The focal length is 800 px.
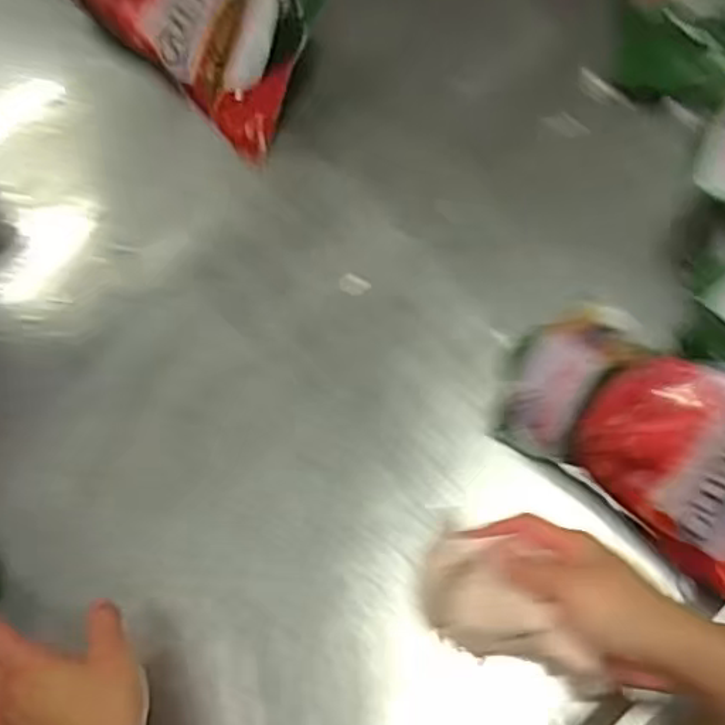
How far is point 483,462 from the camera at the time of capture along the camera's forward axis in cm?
59.7

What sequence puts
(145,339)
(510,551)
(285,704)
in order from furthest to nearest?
(145,339) > (285,704) > (510,551)

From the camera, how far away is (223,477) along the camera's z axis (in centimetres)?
64.5

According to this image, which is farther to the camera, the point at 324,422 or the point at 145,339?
the point at 145,339

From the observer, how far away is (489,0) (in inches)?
30.51

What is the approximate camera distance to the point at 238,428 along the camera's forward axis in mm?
660

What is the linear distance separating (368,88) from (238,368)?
0.280 m

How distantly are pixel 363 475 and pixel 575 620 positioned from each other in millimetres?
240

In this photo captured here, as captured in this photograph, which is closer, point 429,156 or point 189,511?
point 189,511

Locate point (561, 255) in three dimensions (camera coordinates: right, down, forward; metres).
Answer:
(0.161, -0.080, 0.658)

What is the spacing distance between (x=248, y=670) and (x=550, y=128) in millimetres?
510

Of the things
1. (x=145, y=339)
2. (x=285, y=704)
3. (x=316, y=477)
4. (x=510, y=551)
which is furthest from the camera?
(x=145, y=339)

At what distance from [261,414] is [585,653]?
0.338 metres

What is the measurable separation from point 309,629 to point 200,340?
260 millimetres

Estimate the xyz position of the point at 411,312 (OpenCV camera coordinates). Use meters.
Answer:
(0.042, -0.035, 0.667)

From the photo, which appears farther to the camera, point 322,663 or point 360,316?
point 360,316

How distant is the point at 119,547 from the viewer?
0.636 metres

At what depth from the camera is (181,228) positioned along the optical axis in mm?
748

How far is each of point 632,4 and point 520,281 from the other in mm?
265

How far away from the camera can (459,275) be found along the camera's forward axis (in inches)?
26.46

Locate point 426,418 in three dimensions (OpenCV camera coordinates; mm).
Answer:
(51, 47, 626)

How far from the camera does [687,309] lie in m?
0.562

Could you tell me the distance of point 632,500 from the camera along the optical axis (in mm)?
518
